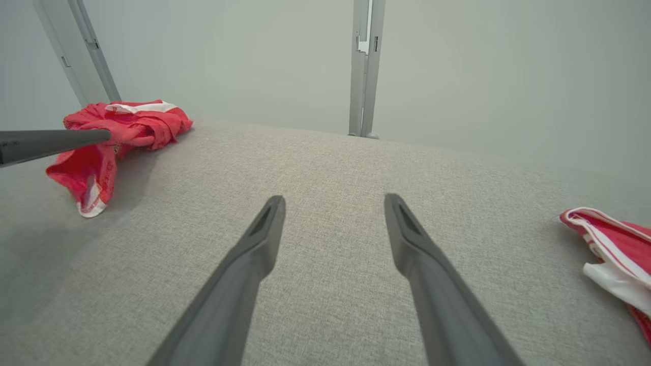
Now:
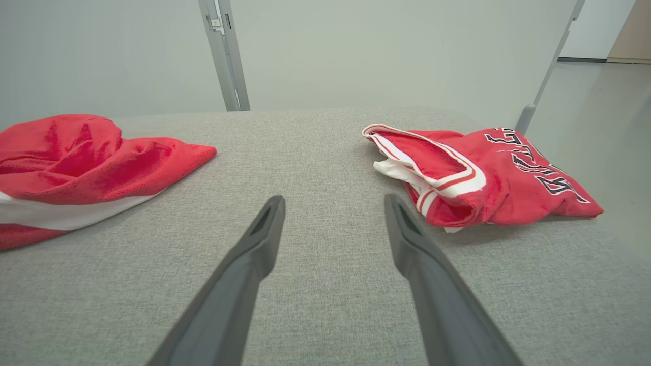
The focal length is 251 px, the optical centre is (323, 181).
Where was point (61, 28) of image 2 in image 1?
[228, 33]
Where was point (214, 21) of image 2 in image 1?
[362, 43]
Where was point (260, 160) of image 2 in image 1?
[420, 216]
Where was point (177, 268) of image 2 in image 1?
[338, 345]
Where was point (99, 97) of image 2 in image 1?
[242, 97]
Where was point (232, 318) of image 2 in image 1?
on the gripper
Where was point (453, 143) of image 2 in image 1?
out of view
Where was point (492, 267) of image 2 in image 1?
out of view
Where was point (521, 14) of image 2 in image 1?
out of view
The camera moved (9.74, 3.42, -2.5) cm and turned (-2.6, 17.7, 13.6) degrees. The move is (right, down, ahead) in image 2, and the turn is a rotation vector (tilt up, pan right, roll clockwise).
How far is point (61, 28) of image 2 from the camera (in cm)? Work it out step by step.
Same point in image 1: (228, 33)
Lens distortion: too large to triangulate
Depth ≈ 61.0 cm
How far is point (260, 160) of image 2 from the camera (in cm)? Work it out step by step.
Same point in image 1: (420, 216)
Lens distortion: small
Corrected for the turn = (420, 216) rotated by (2.6, -17.7, -13.6) degrees = (342, 189)
Parallax in x = 342 − 260 = 82 px
Pixels from centre = 342 − 323 = 19 px
Depth = (focal length × move right − pixels from centre × move ahead) ÷ parallax = (251 × 9.74 − 19 × (-2.5)) ÷ 82 = (2444.74 − (-47.5)) ÷ 82 = 2492.24 ÷ 82 = 30.4 cm
